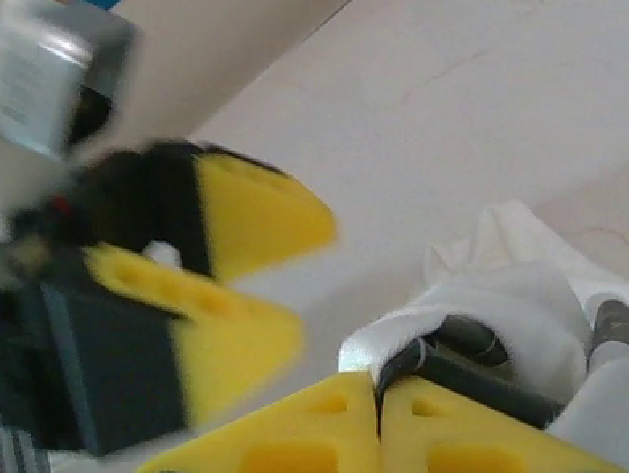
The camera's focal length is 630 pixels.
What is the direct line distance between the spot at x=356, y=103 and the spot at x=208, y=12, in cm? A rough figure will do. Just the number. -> 23
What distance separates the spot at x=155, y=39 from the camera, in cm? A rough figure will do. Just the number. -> 67
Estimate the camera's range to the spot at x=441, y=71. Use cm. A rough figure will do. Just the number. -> 53
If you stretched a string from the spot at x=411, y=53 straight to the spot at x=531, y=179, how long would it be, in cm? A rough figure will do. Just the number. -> 20
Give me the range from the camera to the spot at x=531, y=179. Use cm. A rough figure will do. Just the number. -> 42
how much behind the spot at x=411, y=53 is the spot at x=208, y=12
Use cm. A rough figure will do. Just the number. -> 12
